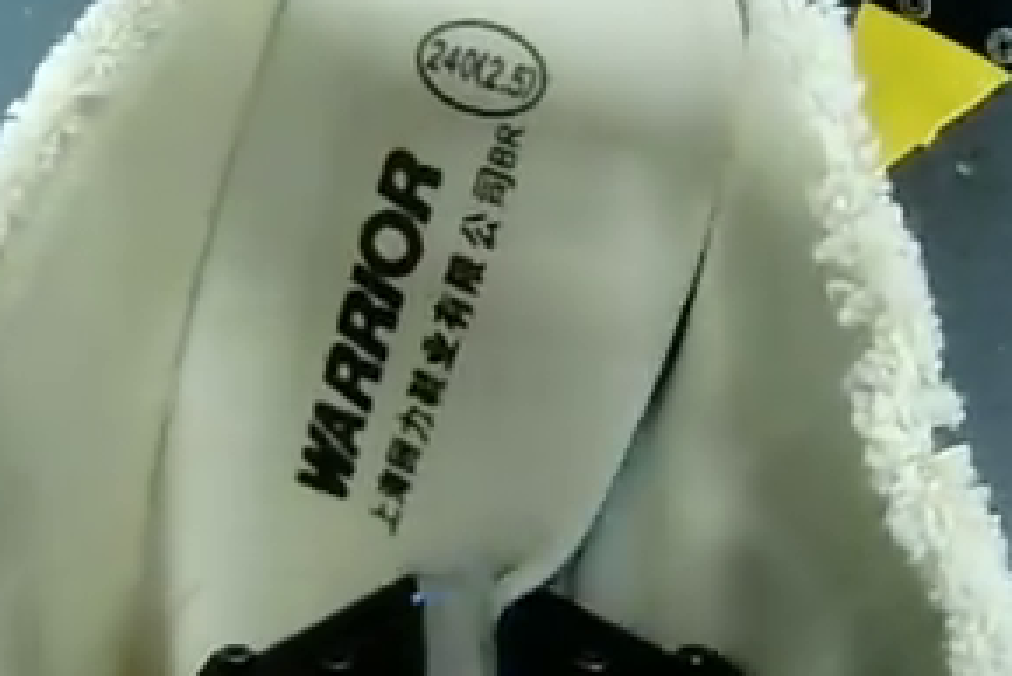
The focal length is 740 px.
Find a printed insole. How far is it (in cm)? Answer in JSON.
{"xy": [488, 120], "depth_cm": 9.1}
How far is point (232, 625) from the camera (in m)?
0.10
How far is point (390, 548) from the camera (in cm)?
10.4
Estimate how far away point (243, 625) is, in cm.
10.1
